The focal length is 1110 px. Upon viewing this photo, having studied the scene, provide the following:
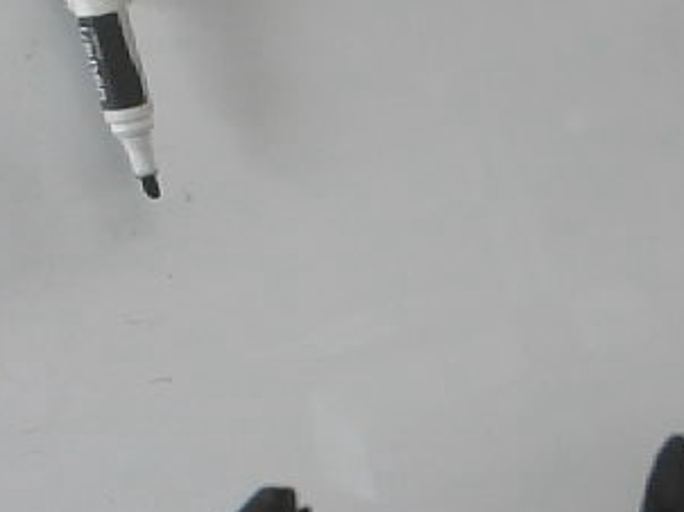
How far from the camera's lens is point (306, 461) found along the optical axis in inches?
17.25

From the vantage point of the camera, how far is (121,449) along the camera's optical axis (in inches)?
16.55

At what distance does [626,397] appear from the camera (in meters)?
0.46

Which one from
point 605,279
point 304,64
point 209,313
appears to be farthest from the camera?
point 605,279

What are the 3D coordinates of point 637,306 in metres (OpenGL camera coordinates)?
(0.120, -0.020, -0.442)

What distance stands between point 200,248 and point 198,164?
30 millimetres

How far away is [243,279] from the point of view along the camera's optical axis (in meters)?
0.41

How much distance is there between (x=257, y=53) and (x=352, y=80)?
33 mm

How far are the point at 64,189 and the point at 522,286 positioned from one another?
170 mm

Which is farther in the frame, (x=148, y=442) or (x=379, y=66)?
(x=148, y=442)

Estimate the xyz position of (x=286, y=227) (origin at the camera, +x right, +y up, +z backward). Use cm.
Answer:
(-1.9, 1.0, -40.3)

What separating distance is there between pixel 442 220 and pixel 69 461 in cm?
16.2

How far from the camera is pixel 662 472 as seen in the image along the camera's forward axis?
0.12 m

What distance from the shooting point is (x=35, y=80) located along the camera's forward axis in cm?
37.0

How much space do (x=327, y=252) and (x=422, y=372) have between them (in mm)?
65

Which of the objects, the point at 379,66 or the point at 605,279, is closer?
the point at 379,66

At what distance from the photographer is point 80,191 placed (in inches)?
15.15

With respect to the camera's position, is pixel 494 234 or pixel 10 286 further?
pixel 494 234

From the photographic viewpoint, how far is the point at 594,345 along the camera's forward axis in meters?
0.45

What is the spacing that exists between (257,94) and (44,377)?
12.4cm

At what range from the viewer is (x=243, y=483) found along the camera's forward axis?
0.44m

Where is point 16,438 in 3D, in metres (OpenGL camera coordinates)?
(-0.114, -0.065, -0.411)

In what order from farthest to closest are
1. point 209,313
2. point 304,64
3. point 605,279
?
point 605,279
point 209,313
point 304,64
